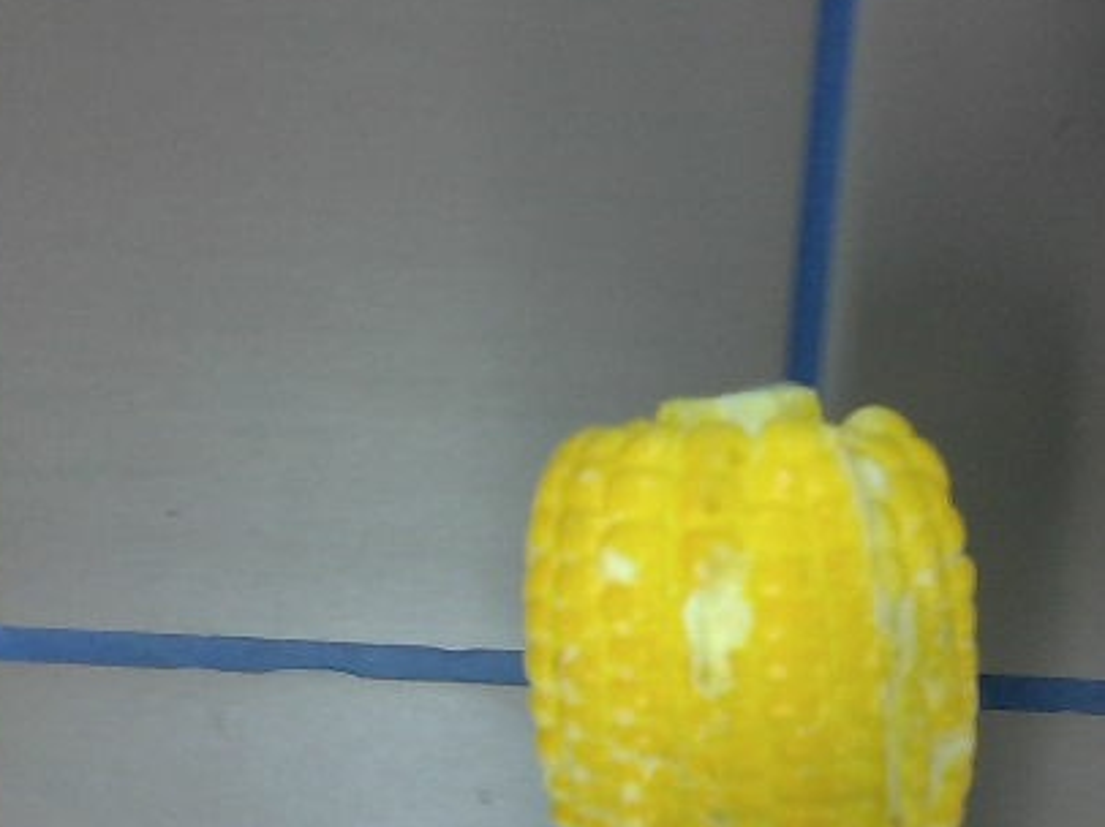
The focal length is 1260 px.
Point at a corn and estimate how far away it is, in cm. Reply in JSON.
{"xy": [755, 618], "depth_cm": 12.8}
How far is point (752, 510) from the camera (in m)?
0.130
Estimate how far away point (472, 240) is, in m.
0.351
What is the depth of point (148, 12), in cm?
34.4
